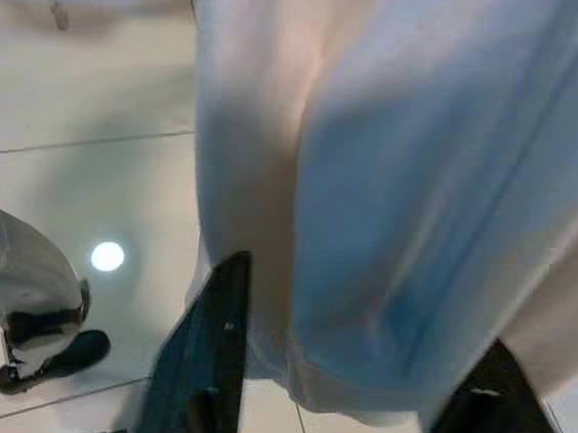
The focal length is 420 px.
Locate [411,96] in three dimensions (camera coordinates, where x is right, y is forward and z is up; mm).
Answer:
(23, 77, 23)

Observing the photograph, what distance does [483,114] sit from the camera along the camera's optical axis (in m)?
0.072

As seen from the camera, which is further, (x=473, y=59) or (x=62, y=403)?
(x=62, y=403)

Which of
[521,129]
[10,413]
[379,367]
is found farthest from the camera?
[10,413]

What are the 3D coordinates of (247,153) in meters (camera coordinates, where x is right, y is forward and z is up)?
(-0.009, 0.092, 0.014)

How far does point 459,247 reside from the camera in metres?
0.081

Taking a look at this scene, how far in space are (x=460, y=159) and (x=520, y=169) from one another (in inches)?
0.43

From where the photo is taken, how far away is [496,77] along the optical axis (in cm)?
6.9

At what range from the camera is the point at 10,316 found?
0.466 metres

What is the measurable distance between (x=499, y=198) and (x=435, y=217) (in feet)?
0.049

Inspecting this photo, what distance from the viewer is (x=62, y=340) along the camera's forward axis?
1.728ft

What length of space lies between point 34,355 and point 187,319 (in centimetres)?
58.6

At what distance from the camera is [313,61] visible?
90 mm

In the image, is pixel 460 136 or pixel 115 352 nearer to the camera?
pixel 460 136

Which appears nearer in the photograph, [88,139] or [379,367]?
[379,367]

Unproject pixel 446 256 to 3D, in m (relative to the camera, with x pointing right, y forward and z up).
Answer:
(0.032, 0.085, -0.008)

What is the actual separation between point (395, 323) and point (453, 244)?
2.9 cm

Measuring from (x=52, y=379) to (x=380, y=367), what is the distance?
767 mm

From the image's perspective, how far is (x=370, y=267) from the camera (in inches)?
3.93

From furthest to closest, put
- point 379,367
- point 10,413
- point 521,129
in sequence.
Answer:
point 10,413, point 379,367, point 521,129

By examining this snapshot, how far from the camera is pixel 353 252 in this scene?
98 mm

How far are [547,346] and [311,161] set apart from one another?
69 millimetres

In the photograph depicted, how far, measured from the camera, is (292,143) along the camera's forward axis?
0.302ft
